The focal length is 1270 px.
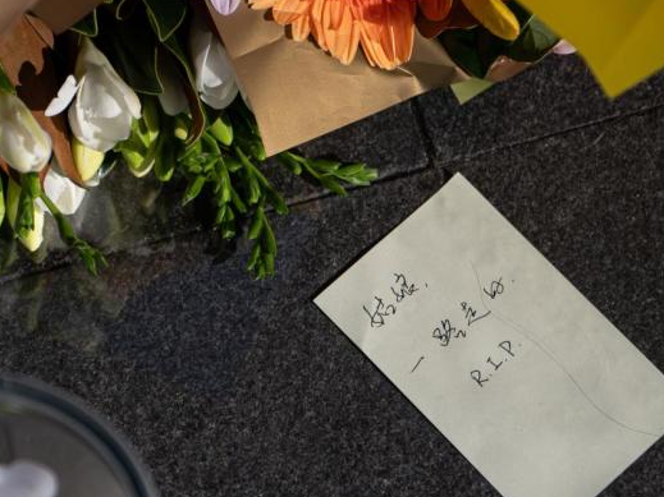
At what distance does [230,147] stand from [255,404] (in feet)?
0.55

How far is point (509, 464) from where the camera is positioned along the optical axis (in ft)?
2.72

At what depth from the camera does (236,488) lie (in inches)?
32.0

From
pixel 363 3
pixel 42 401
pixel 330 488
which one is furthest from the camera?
pixel 330 488

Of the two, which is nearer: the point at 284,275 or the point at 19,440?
the point at 19,440

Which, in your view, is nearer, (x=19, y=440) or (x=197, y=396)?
(x=19, y=440)

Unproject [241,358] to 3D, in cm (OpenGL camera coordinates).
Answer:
(-6, -7, -83)

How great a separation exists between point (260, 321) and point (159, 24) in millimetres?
256

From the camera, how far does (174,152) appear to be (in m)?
0.75

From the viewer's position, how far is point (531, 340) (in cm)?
85

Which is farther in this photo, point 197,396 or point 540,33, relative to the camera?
point 197,396

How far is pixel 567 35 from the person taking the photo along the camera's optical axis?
440 mm

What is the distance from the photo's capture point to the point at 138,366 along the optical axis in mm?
823

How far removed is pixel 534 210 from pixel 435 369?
0.42ft

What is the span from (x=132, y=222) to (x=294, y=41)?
21 cm

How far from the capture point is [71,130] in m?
0.70

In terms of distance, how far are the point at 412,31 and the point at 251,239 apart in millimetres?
215

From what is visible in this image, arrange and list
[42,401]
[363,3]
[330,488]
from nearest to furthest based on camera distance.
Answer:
[42,401] → [363,3] → [330,488]

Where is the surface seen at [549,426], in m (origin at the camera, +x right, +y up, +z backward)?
(0.14, -0.11, -0.84)

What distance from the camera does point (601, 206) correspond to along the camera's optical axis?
0.87 meters

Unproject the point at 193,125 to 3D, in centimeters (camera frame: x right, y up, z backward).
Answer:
(-8, 7, -70)

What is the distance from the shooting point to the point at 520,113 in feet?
2.87

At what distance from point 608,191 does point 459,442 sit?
0.20m
